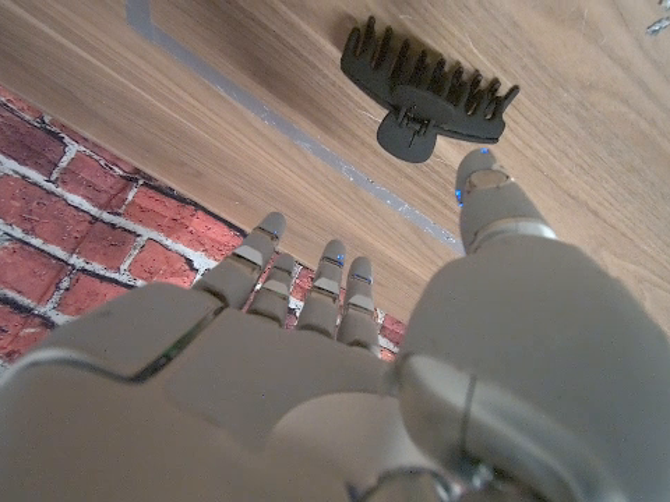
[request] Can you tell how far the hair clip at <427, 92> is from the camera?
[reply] 17.6 cm.
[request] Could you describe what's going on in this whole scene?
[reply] A grey robotic hand reaches over a wood-grain surface where a dark claw-style hair clip is lying. A strip of grey tape runs across the wood, and a red brick pattern shows on the left. A bit of something silvery peeks in at the top right corner.
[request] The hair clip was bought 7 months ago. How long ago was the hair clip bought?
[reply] 7 months ago
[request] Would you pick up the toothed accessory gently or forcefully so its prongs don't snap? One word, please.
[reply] Gently
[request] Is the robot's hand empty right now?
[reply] Yes, it isn't holding anything.
